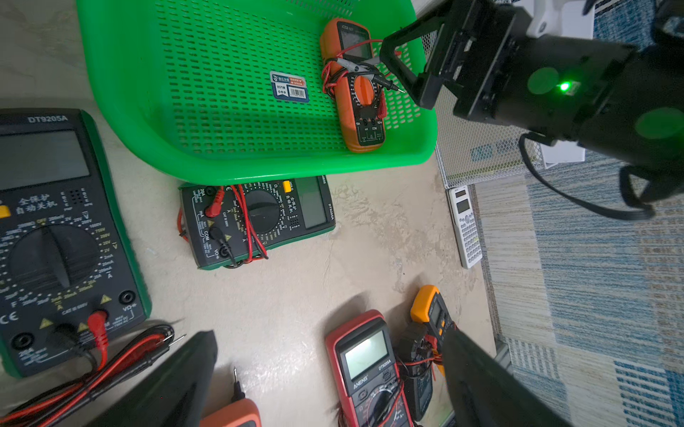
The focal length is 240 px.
**Question:** How big a vertical shift, in the gripper's own frame, aims the gripper at the orange multimeter at (x=357, y=92)?
**Answer:** Estimate: 71 mm up.

**Question:** How big a vertical shift, in the gripper's own frame, aims the gripper at the green basket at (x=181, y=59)?
**Answer:** Estimate: 104 mm up.

**Question:** In the left-right direction, how far is the orange multimeter at (x=357, y=92) from the fingers?
**Answer:** 38 mm right, roughly.

**Question:** Current distance from fingertips to the larger green multimeter at (x=70, y=272)?
**Answer:** Something like 204 mm.

**Question:** Please estimate how far the green basket lies ahead of the gripper tips along its pointing axis.
**Answer:** Approximately 225 mm.

**Question:** Give the horizontal offset in the image from the fingertips to the green basket.
**Answer:** From here, 155 mm left.

